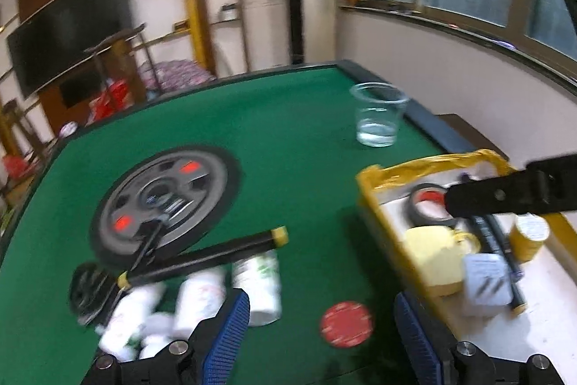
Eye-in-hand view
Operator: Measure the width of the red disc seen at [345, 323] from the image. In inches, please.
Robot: Roughly 1.6 in
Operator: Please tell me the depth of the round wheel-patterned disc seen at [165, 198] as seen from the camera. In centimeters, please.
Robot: Roughly 30.5 cm
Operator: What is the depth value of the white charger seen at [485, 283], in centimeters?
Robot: Roughly 18.2 cm
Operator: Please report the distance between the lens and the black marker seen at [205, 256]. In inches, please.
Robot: Roughly 7.6 in
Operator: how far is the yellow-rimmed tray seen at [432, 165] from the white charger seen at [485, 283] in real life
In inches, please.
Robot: Roughly 5.5 in
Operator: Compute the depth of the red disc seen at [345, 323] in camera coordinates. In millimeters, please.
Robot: Roughly 200 mm
